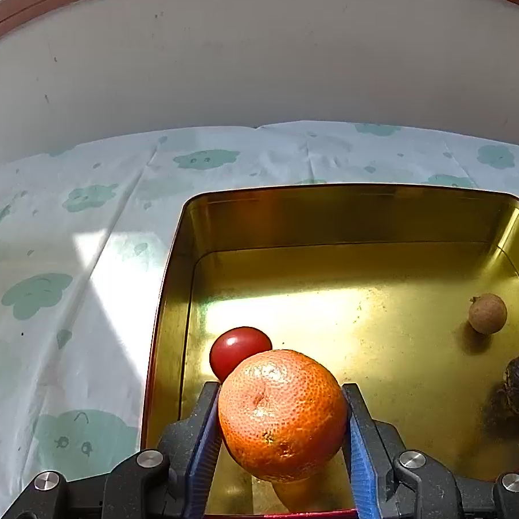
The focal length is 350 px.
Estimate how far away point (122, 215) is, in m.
0.277
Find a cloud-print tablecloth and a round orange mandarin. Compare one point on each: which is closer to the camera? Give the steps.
Cloud-print tablecloth: at (8, 313), depth: about 20.8 cm
Round orange mandarin: at (282, 415), depth: about 9.3 cm
Comparison: 9.3 < 20.8
Closer to the camera: round orange mandarin
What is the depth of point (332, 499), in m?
0.137
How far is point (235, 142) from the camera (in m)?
0.356
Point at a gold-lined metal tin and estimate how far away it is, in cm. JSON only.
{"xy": [352, 216], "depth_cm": 22.5}
